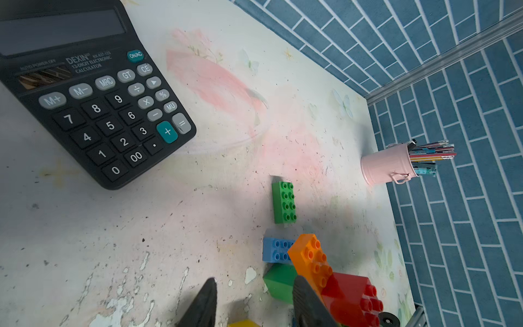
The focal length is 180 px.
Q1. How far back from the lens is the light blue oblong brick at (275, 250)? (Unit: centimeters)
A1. 26.6 cm

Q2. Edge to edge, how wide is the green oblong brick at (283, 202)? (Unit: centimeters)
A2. 3.6 cm

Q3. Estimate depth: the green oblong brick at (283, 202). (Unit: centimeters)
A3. 29.7 cm

